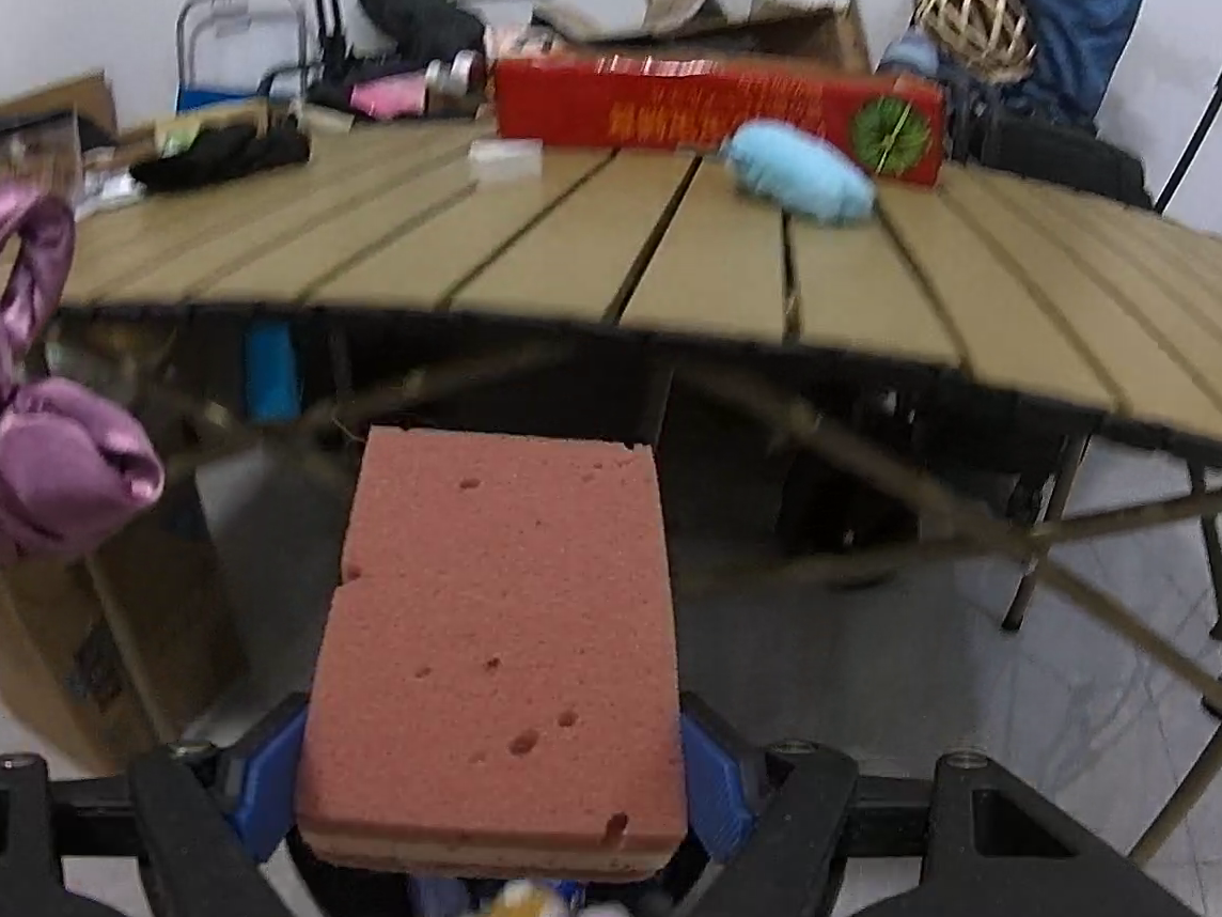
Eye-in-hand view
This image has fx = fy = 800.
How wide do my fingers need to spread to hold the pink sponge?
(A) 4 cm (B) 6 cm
(B)
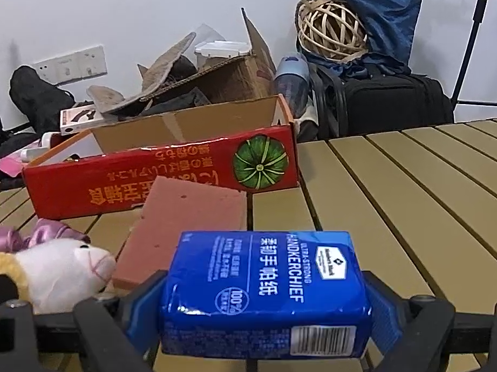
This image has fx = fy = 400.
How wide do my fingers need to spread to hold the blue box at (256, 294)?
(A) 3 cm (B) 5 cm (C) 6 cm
(C)
